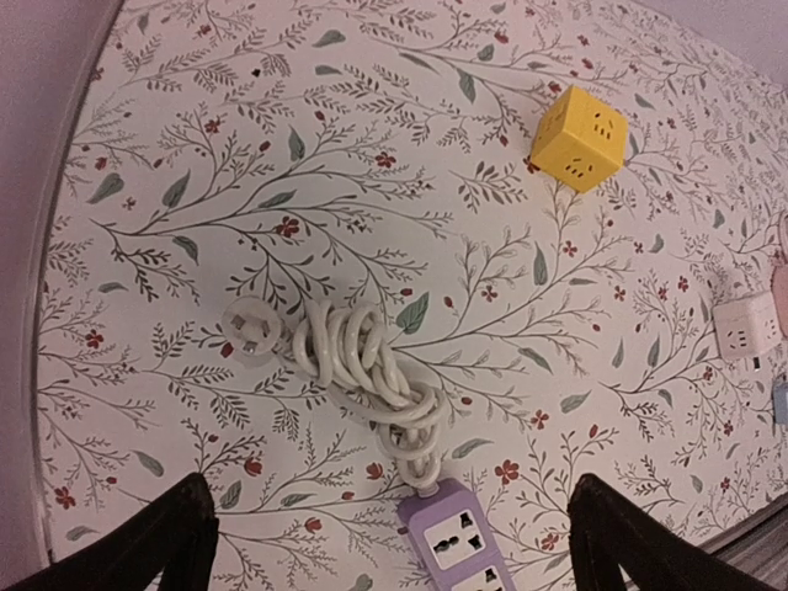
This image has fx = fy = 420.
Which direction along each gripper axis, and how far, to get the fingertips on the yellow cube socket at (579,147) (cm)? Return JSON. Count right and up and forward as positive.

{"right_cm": 14.4, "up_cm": 6.5, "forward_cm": 24.7}

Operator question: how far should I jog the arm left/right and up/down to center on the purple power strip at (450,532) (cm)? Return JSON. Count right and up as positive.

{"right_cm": 3.8, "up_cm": -15.4}

